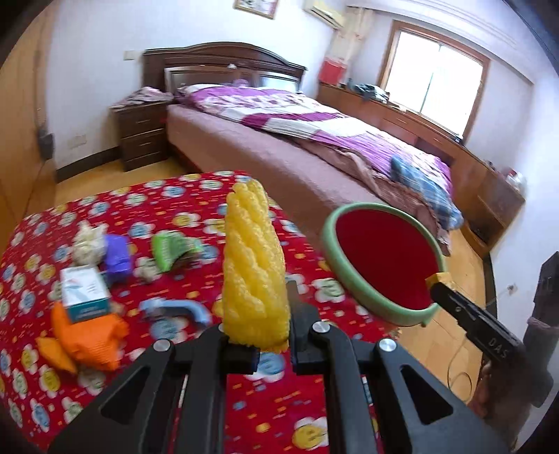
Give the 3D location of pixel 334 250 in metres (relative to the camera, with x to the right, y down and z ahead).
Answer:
(0.075, 0.026, 0.277)

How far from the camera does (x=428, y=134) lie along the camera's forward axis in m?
2.018

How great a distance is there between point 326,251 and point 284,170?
1.850ft

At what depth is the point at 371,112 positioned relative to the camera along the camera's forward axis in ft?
8.010

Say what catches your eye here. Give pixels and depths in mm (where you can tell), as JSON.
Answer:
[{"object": "bed", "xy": [314, 140], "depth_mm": 885}, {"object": "red flowered tablecloth", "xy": [245, 402], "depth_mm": 143}, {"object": "orange foam net", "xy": [87, 335]}, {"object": "bin", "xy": [381, 258], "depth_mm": 438}, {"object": "yellow foam net sleeve", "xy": [253, 265]}, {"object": "green wrapper", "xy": [171, 250], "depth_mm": 245}]

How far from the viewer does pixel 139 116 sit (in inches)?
46.27

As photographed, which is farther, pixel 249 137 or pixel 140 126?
pixel 140 126

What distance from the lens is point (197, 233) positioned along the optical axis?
11.29 inches

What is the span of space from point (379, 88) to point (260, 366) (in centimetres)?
338.3

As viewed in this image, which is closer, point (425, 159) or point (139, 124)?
point (139, 124)

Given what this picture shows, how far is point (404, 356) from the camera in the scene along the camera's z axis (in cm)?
5.4

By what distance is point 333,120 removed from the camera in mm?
1518

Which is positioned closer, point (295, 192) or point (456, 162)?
point (295, 192)

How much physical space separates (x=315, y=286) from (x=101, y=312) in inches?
9.29

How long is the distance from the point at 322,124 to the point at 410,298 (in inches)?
50.23

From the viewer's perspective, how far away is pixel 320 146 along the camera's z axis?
0.872 m

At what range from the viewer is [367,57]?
7.543ft

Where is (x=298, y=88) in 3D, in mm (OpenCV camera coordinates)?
(294, -1931, 2434)
